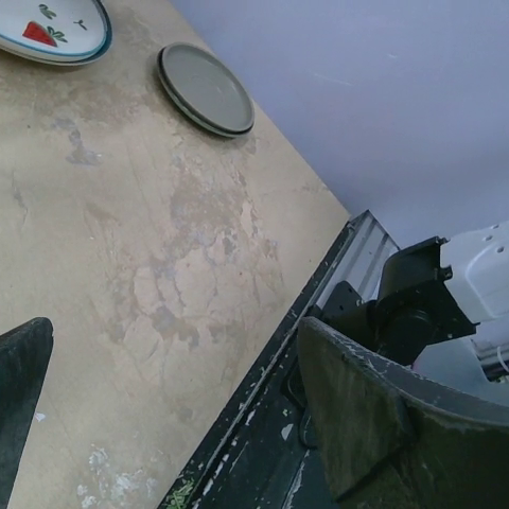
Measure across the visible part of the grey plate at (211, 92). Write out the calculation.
Actual size: about 14.5 cm
Edges: (166, 46), (248, 129)
Size in the image = sqrt((248 - 166)^2 + (129 - 46)^2) = 117 px
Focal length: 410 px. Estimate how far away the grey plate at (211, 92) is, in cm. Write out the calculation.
Depth = focal length * actual size / size in the image = 410 * 14.5 / 117 = 50.8 cm
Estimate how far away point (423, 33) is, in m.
0.519
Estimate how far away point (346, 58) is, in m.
0.578
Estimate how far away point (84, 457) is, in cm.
26.0
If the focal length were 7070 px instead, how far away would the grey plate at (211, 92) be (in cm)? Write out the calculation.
Depth = focal length * actual size / size in the image = 7070 * 14.5 / 117 = 876.2 cm
